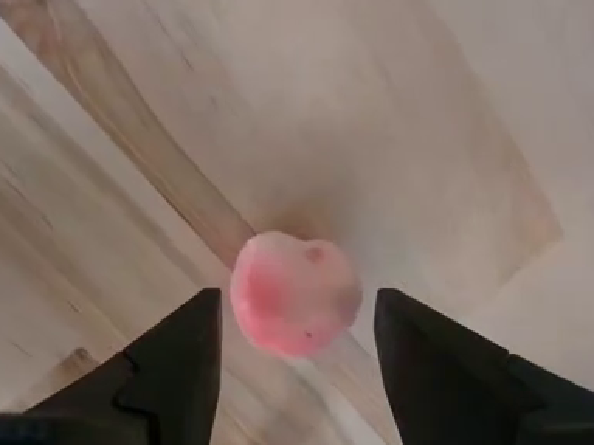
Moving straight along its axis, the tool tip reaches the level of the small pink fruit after 0.012 m.
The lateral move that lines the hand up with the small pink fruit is 0.002 m to the left.
